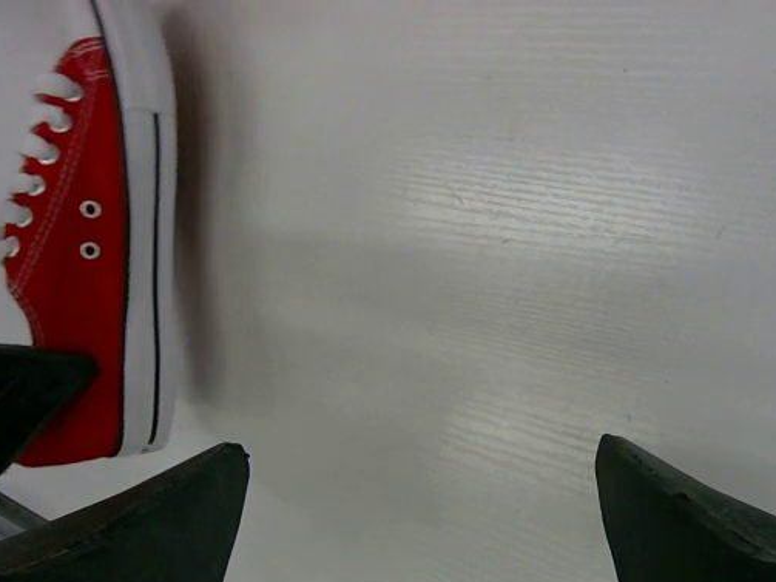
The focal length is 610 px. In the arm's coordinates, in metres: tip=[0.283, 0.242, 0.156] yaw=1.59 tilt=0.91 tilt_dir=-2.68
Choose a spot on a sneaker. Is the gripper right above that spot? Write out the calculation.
Sneaker: pixel (87, 240)
Spot straight below the gripper: (577, 398)
Gap right in the picture ≈ -0.212 m
Gap up in the picture ≈ 0.075 m
Picture right, in the arm's axes = (cos(yaw), sin(yaw)) = (cos(1.59), sin(1.59)) = (-0.019, 1.000)
Picture up, in the arm's axes = (-sin(yaw), cos(yaw)) = (-1.000, -0.019)
Move = gap right · picture right + gap up · picture up = -0.212 · (-0.019, 1.000) + 0.075 · (-1.000, -0.019) = (-0.071, -0.213) m
New position = tip + move = (0.283, 0.242) + (-0.071, -0.213) = (0.212, 0.029) m
Distance to move = √((-0.071)² + (-0.213)²) = 0.225 m
Lined up (within 0.02 m)? 0.225 ≥ 0.02, so no
